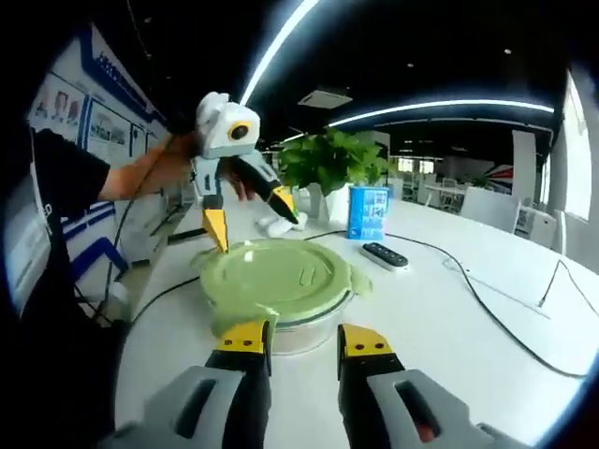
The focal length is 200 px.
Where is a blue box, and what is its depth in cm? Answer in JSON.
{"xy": [367, 211], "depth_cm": 47.3}
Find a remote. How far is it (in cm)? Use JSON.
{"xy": [383, 255], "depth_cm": 37.7}
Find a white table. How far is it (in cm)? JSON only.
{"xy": [439, 317], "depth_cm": 21.2}
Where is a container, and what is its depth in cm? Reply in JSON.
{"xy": [281, 324], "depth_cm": 13.9}
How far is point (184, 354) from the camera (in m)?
0.157
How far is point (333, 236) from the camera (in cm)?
53.4
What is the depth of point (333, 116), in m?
4.736
